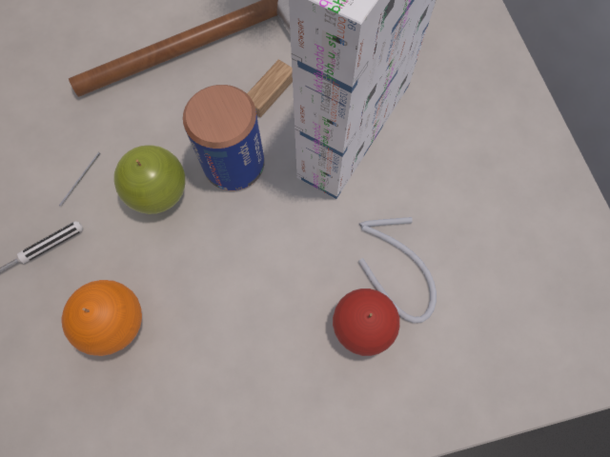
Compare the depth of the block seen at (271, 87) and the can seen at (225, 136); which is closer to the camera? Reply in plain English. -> Going with the can.
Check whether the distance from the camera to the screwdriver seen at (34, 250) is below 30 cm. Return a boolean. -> False
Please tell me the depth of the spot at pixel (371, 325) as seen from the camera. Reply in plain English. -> The depth is 46.5 cm.
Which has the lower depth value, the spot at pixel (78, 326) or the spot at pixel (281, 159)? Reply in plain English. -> The spot at pixel (78, 326), it seems.
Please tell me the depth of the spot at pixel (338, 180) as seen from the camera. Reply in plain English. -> Somewhere near 52.6 cm.
